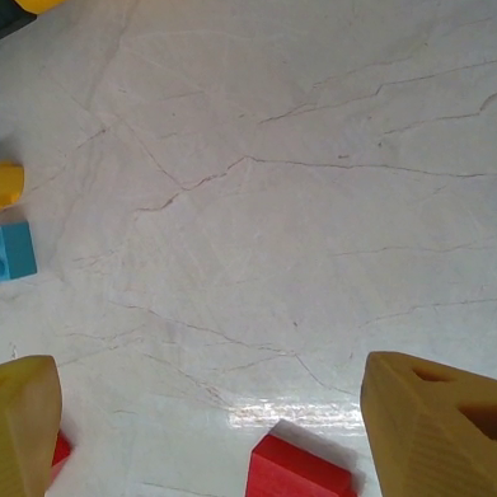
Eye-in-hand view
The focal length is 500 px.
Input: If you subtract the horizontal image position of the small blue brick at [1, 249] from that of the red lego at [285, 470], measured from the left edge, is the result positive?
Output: yes
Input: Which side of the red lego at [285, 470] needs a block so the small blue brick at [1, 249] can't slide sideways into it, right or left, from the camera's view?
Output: left
